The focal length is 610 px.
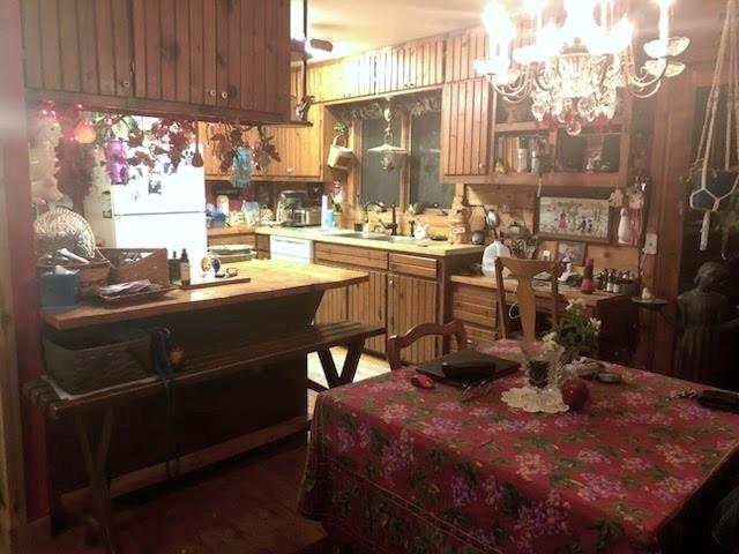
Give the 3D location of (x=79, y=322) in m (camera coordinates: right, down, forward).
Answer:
(-1.07, 0.17, 2.27)

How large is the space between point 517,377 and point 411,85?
324 cm

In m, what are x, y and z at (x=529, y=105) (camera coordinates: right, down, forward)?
(1.07, -1.15, 4.10)

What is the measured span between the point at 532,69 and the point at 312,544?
2.33m

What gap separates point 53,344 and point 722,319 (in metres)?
3.16

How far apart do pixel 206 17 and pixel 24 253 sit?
4.30 ft

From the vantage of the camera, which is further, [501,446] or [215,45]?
[215,45]

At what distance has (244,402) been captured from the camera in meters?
3.18

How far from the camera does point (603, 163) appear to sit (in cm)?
370

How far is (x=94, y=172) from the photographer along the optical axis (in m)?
4.33

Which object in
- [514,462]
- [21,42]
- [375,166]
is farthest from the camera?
[375,166]

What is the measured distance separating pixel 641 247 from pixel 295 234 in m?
2.86

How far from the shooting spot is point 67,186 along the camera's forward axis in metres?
3.68

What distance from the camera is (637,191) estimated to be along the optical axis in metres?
3.60

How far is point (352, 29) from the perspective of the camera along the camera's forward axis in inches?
176

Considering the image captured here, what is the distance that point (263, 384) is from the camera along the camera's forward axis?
3260 mm

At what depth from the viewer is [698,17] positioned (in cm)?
326

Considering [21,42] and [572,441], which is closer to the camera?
[572,441]

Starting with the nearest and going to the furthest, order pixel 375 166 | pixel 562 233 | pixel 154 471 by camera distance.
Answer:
1. pixel 154 471
2. pixel 562 233
3. pixel 375 166

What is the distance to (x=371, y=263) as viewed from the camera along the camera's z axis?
482 cm

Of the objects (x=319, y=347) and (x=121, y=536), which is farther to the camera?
(x=319, y=347)

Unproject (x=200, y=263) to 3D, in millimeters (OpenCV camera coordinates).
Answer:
(-900, -71, 3268)

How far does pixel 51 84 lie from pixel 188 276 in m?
0.97
